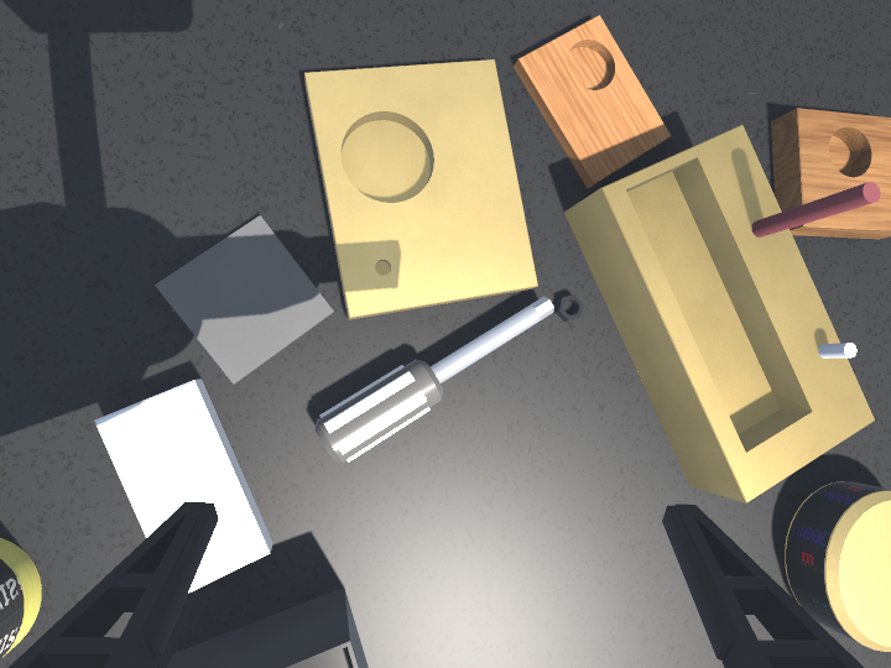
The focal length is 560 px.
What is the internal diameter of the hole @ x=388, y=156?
5 cm

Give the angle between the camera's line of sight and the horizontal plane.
77 deg

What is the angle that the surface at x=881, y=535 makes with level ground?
0 deg

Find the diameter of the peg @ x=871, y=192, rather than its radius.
1 cm

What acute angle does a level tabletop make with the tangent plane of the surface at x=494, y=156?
0 deg

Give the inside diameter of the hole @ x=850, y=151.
3 cm

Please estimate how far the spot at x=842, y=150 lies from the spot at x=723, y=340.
16 cm

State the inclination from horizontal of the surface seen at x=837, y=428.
0 deg

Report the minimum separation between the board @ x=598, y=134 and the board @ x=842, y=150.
7 cm

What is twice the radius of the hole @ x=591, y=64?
3 cm

